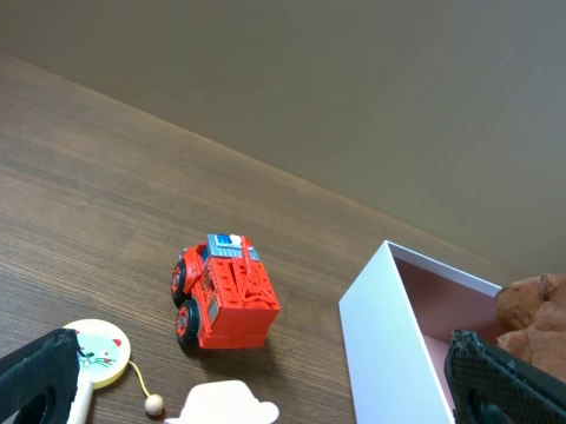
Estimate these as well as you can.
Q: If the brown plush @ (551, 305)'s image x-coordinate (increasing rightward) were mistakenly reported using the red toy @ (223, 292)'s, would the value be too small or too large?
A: Too small
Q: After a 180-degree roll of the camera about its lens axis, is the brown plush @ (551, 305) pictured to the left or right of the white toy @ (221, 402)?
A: Left
